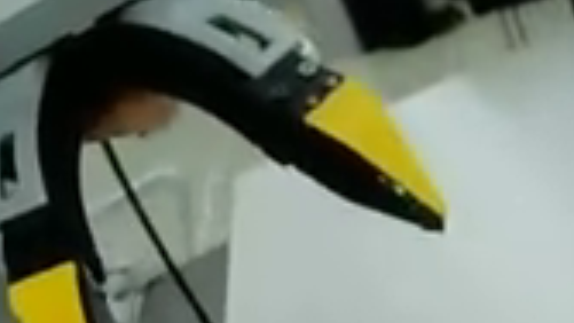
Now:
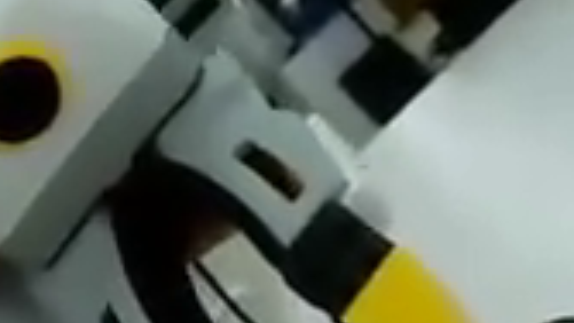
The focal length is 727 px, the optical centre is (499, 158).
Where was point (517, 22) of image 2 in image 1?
[561, 55]
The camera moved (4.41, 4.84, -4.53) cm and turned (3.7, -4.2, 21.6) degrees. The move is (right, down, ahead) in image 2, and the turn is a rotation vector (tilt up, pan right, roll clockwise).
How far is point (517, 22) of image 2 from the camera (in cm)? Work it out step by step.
Same point in image 1: (561, 55)
Lens distortion: small
Corrected for the turn = (561, 55) rotated by (-3.7, 4.2, -21.6) degrees = (579, 75)
Shift in x = 579 - 517 = 62 px
Pixels from centre = 579 - 499 = 80 px
Depth = (focal length × move right - pixels from centre × move ahead) / shift = (727 × 4.41 - 80 × (-4.53)) / 62 = (3206.07 - (-362.4)) / 62 = 3568.47 / 62 = 57.6 cm
